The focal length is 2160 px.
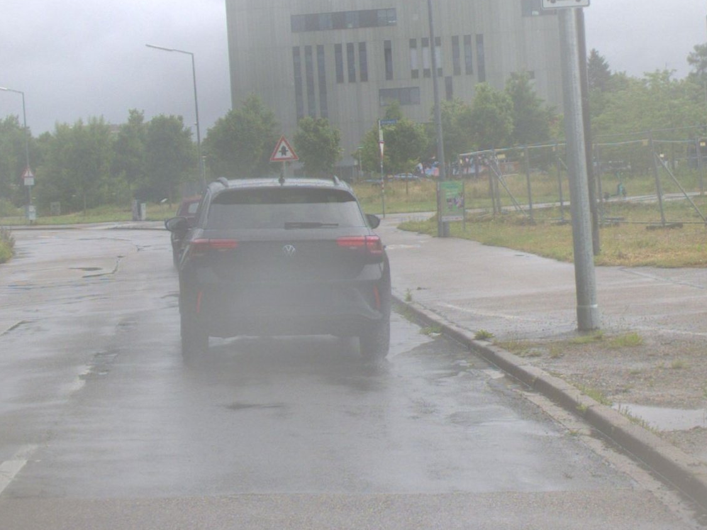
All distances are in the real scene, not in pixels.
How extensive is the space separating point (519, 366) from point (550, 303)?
5876 mm

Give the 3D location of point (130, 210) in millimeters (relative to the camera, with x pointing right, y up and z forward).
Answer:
(-1769, 431, 17098)

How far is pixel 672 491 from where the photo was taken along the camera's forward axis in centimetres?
1004

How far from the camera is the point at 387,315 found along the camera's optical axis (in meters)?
17.3

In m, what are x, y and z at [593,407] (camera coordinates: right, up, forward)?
(1.44, -0.85, 12.90)

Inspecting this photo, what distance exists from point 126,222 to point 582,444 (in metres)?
6.27

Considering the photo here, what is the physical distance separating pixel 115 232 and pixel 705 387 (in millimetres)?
5459

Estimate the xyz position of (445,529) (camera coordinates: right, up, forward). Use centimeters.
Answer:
(40, -113, 930)

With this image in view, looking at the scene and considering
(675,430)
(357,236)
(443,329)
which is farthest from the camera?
(443,329)

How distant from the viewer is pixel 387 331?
1730cm

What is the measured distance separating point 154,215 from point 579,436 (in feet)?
19.3

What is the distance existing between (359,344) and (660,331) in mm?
2503

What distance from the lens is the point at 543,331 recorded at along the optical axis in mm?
18185

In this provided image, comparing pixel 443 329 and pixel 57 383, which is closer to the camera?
pixel 57 383

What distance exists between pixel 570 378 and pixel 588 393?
1.15 m

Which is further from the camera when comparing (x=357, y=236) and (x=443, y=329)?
(x=443, y=329)

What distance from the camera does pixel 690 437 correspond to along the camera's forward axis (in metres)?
11.3

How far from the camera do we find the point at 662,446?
11203mm

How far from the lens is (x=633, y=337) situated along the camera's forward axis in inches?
678

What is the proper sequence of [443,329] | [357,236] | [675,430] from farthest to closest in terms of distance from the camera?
[443,329]
[357,236]
[675,430]

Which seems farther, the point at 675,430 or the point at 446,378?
the point at 446,378

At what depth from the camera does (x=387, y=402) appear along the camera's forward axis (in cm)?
1741

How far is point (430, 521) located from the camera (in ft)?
30.7
